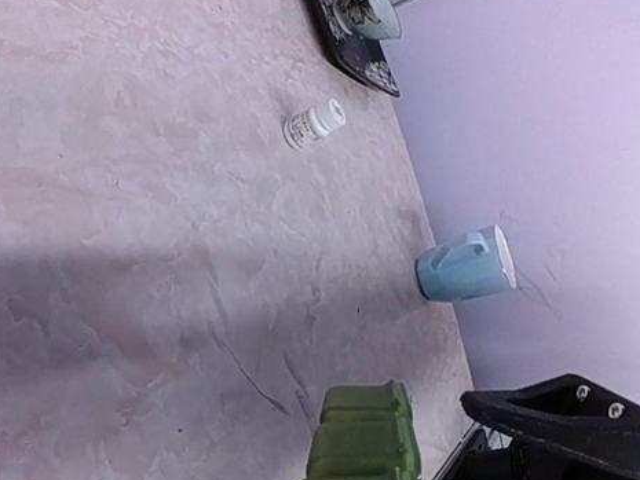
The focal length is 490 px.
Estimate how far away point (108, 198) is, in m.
0.232
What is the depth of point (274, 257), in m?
0.353
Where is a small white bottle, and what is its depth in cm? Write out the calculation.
Location: (314, 123)
Opposite edges: (285, 137), (343, 111)
Size in pixels = √((343 - 285)² + (137 - 111)²) = 64 px
Real size ≈ 5.5 cm
Depth = focal length · real size / size in pixels = 490 · 5.5 / 64 = 42.1 cm
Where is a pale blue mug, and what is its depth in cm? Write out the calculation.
Location: (471, 267)
Opposite edges: (456, 238), (473, 298)
Size in pixels = √((473 - 456)² + (298 - 238)²) = 62 px
Real size ≈ 7.6 cm
Depth = focal length · real size / size in pixels = 490 · 7.6 / 62 = 60.1 cm
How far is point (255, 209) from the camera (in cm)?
34.7
